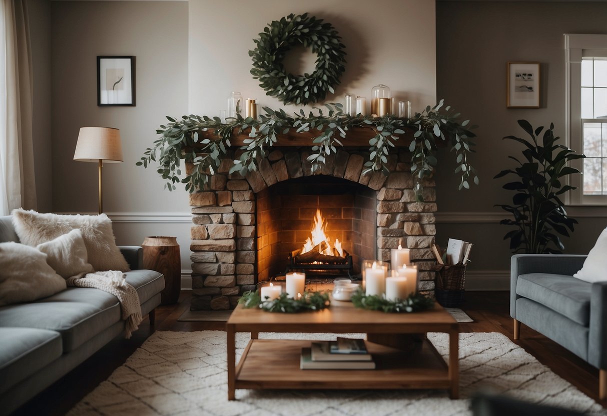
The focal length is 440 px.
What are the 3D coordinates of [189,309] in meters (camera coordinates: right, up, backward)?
(-0.89, -0.79, -3.45)

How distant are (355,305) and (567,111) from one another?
10.4 ft

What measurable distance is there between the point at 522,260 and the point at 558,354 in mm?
551

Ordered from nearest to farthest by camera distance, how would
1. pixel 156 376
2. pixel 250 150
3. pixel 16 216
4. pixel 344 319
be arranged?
pixel 344 319, pixel 156 376, pixel 16 216, pixel 250 150

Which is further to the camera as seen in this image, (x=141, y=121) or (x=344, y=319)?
(x=141, y=121)

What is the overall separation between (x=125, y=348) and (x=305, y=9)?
2.69m

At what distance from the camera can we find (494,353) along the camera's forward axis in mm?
2443

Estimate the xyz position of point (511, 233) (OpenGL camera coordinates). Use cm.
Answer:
(174, -22, -370)

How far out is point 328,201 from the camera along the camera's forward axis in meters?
4.01

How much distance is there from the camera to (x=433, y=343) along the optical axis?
8.53ft

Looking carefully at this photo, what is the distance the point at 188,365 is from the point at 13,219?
132cm

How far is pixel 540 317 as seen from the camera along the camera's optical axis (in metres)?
2.40

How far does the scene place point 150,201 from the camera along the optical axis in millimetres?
3996

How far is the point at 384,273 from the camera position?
205 cm

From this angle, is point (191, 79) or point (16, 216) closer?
point (16, 216)

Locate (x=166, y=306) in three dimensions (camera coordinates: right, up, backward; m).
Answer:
(-1.10, -0.79, -3.54)

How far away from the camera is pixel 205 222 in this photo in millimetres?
3406

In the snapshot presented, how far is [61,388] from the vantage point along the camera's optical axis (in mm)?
2020

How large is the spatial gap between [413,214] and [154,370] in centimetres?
213

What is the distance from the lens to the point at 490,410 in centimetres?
72

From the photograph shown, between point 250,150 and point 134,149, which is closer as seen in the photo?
point 250,150

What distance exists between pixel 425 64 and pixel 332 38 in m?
0.74

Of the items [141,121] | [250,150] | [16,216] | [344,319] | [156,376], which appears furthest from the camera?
[141,121]
